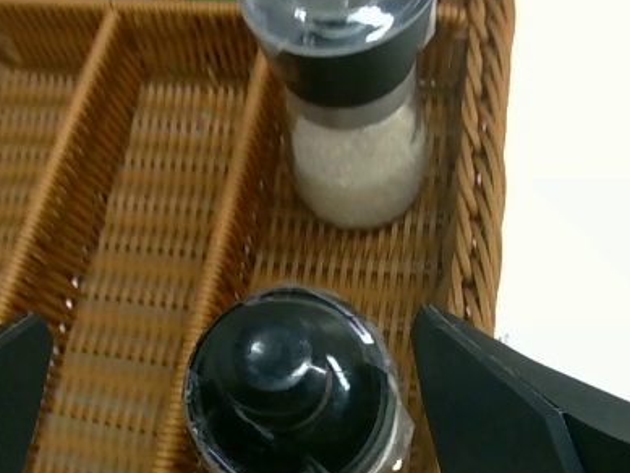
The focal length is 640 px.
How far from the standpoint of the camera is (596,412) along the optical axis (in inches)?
3.42

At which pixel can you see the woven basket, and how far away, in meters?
(475, 172), 0.255 meters

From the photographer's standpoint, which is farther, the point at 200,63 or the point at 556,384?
the point at 200,63

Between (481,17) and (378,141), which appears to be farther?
(481,17)

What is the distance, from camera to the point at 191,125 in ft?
1.109

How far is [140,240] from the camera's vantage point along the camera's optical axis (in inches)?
12.36

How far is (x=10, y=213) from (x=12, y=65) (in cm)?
9.7

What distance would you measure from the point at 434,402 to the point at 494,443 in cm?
3.2

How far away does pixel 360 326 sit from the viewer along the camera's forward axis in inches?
6.81

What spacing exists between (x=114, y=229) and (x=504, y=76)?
19.5 cm

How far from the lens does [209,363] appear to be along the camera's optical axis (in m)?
0.159

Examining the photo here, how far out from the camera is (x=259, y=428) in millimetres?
155

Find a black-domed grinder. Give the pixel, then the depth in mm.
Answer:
(292, 399), 148 mm

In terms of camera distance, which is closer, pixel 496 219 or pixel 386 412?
pixel 386 412

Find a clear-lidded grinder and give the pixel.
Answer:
(345, 59)

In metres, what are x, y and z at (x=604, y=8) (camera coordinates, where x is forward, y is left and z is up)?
(0.351, -0.152, 0.120)

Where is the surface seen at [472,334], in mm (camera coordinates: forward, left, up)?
(124, -29, -19)

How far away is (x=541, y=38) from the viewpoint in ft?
1.141

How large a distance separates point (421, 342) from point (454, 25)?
7.39 inches

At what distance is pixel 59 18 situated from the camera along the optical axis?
1.056 feet
